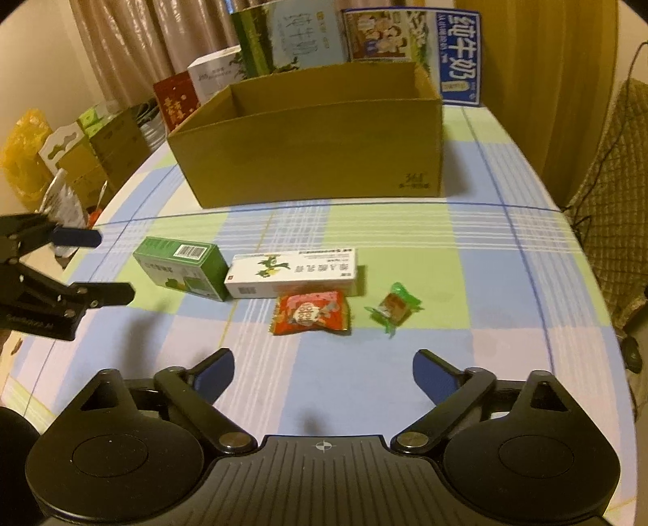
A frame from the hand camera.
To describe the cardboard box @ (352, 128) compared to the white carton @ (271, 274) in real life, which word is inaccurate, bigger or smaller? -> smaller
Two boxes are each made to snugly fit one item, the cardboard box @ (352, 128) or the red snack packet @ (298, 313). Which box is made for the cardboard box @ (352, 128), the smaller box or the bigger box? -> the bigger box
